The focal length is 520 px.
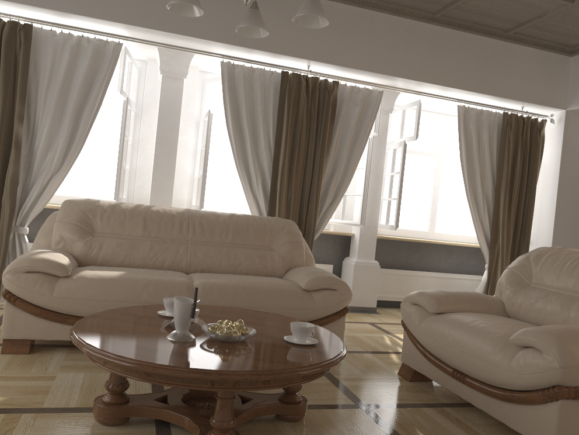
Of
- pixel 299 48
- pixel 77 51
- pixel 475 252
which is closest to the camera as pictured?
pixel 77 51

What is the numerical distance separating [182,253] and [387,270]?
9.22ft

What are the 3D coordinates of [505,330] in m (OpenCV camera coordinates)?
(1.05, 0.55, 2.52)

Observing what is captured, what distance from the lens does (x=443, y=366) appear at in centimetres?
279

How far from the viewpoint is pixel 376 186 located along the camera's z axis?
5.38m

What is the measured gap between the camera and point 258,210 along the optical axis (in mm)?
4655

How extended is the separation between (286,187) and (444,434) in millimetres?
2697

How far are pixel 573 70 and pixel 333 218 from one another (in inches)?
114

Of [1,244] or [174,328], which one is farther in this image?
[1,244]

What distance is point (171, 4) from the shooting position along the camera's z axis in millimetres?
2381

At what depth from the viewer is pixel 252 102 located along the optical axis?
4642 millimetres

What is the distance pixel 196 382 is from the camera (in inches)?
68.8

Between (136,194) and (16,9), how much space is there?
1843 millimetres

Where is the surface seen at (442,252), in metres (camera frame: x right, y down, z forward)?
(1.79, 0.41, 6.06)

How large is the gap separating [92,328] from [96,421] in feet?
1.26

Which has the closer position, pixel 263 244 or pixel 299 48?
pixel 263 244

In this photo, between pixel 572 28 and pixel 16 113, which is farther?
pixel 572 28

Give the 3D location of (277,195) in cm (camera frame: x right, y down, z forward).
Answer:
(-11, -19, 457)

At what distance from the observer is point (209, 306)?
2.79m

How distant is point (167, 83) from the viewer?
4743 mm

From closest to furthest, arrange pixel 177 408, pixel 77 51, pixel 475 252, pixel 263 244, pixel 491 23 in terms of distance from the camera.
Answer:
pixel 177 408 < pixel 263 244 < pixel 77 51 < pixel 491 23 < pixel 475 252

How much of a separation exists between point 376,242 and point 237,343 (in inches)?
139

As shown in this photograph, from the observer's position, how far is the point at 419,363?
3052 millimetres
